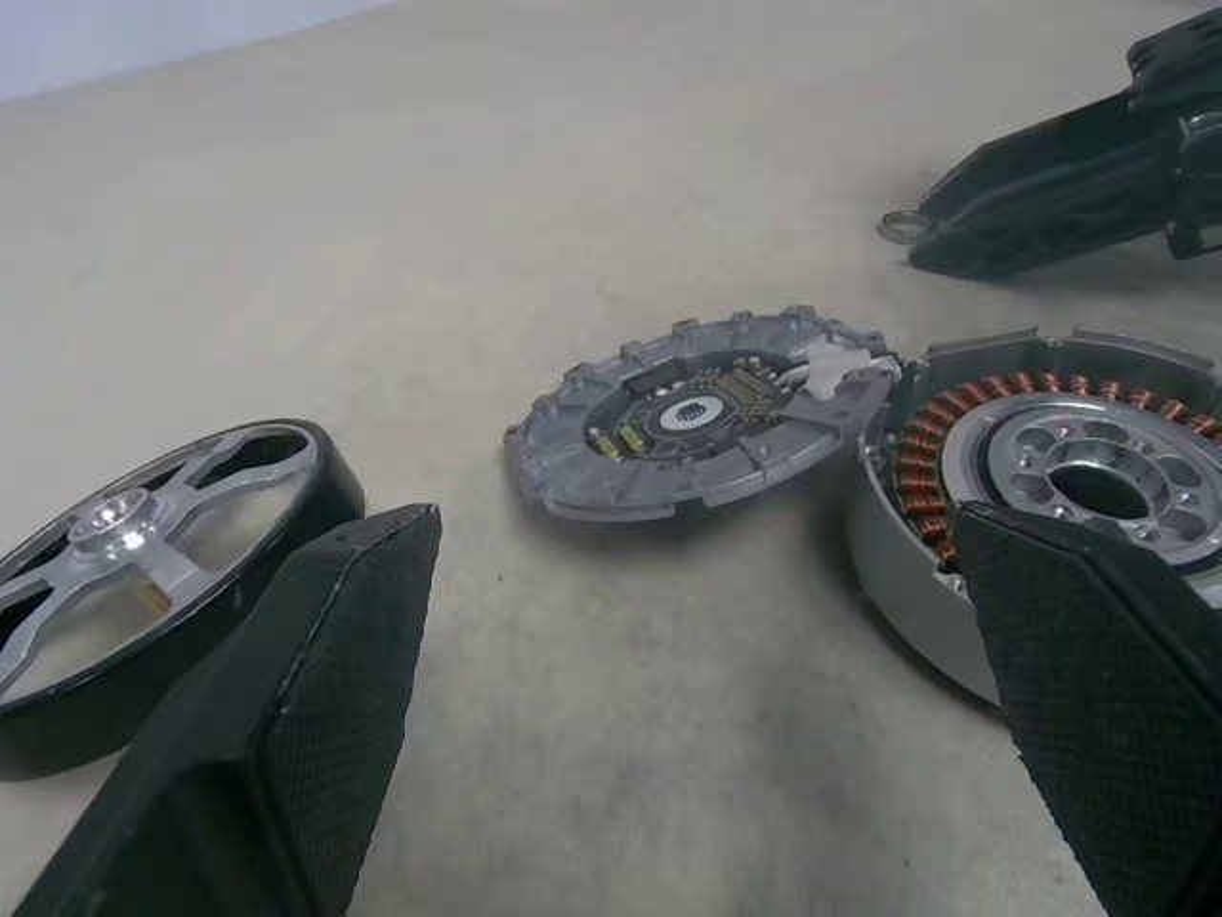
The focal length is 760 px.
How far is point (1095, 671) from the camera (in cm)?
7.1
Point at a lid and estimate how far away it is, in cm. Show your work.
Position in the image: (715, 411)
Opposite edges: (521, 485), (884, 342)
Apparent size = √((884 - 521)² + (485 - 342)²) = 390 px
Physical size ≈ 8.4 cm
Depth = focal length × physical size / apparent size = 760 × 8.4 / 390 = 16.4 cm
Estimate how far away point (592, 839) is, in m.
0.122
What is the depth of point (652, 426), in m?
0.177
